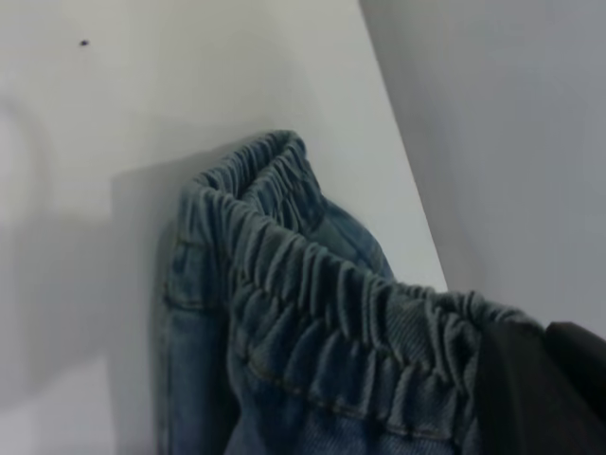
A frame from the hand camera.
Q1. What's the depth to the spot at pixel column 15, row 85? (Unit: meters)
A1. 0.198 meters

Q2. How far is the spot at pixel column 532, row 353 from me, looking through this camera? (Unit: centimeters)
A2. 10.6 centimeters

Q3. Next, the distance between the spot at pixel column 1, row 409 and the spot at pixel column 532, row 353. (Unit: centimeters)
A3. 17.0 centimeters

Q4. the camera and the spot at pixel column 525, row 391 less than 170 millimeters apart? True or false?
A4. true

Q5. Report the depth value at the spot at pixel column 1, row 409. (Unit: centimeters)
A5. 19.2 centimeters

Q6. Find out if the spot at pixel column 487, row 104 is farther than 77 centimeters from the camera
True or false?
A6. false

